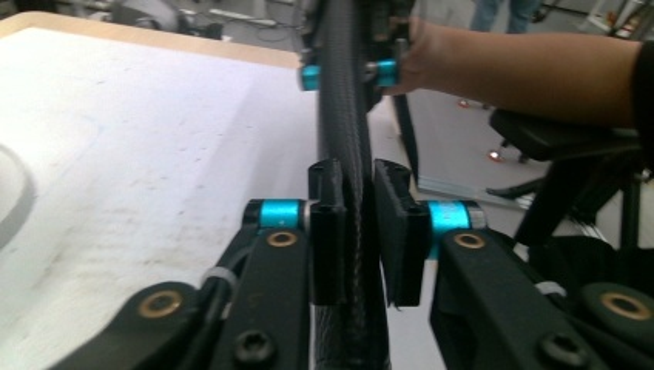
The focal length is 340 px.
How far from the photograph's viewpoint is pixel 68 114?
327mm

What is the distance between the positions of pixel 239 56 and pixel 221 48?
0.037m

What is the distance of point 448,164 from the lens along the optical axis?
1500 mm

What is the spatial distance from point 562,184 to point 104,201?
49.6cm

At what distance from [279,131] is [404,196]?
296 millimetres

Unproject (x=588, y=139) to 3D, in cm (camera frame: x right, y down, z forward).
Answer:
(26.9, -4.7, 34.2)

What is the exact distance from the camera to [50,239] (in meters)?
0.225

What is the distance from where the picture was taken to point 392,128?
0.420 meters

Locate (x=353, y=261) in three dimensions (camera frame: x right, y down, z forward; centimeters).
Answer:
(0.8, 2.2, 9.9)

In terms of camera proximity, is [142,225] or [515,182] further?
[515,182]

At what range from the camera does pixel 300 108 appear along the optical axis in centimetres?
41.4

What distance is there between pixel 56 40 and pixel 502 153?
1727 millimetres

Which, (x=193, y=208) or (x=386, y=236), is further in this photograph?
(x=193, y=208)

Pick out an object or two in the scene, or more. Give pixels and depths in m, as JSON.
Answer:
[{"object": "pouch", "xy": [346, 154], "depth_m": 0.133}]

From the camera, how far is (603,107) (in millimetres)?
333

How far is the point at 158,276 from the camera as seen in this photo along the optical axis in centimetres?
21.9

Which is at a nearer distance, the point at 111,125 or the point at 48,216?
the point at 48,216

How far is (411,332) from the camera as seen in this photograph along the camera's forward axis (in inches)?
8.74
